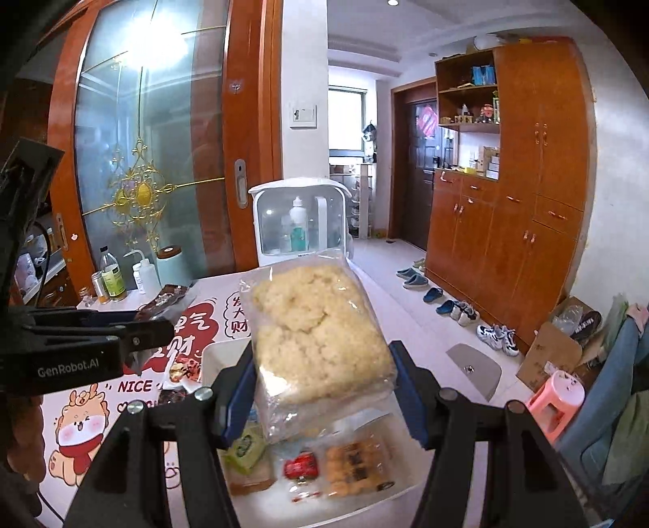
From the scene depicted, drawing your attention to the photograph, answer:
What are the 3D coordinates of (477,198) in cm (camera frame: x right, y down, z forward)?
(112.8, -60.5, 151.7)

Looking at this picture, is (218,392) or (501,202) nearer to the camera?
(218,392)

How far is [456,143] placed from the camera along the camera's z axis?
1.87 meters

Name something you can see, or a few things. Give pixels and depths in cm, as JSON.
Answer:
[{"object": "green packet", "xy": [246, 445], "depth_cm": 25.9}, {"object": "small red packet", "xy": [302, 465], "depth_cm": 24.6}, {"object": "orange snack pack", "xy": [357, 467], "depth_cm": 22.3}]

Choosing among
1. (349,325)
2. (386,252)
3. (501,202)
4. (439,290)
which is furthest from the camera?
(386,252)

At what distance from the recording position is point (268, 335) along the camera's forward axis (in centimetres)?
10.4

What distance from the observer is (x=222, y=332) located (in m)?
0.53

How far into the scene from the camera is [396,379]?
9.4 cm

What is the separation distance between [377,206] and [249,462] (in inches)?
134.98

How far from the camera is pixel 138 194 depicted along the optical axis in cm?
61.9

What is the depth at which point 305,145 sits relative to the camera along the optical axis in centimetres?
70.6

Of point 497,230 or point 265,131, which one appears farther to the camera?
point 497,230

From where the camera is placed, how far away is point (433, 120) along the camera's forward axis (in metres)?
2.20

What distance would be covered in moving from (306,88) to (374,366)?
2.712ft

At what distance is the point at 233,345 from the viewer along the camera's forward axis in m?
0.39

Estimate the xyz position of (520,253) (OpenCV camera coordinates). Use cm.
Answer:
(127.2, -17.2, 123.8)

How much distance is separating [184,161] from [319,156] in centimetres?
44.4

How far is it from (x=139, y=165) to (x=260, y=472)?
2.896ft
